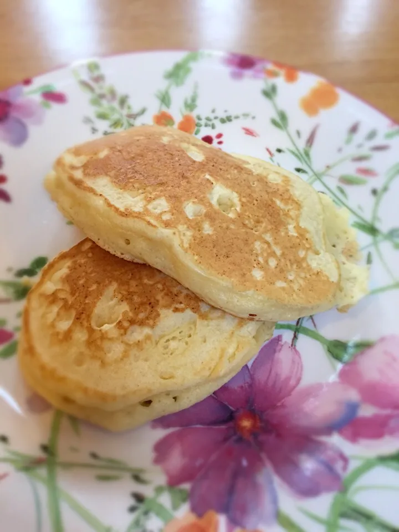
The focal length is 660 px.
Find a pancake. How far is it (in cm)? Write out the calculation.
Location: (204, 221)
Endpoints: (60, 157), (359, 292)
Apparent size = sqrt((359 - 60)^2 + (292 - 157)^2) = 328 px
True size: about 11.2 cm
Depth = focal length * true size / apparent size = 660 * 11.2 / 328 = 22.5 cm
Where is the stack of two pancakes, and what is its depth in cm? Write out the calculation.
Location: (188, 281)
Endpoints: (21, 362), (315, 193)
Apparent size = sqrt((315 - 21)^2 + (362 - 193)^2) = 339 px
True size: about 11.3 cm
Depth = focal length * true size / apparent size = 660 * 11.3 / 339 = 22.0 cm
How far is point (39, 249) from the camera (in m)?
0.24
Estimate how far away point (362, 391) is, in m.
0.22
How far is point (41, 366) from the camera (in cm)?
21.0
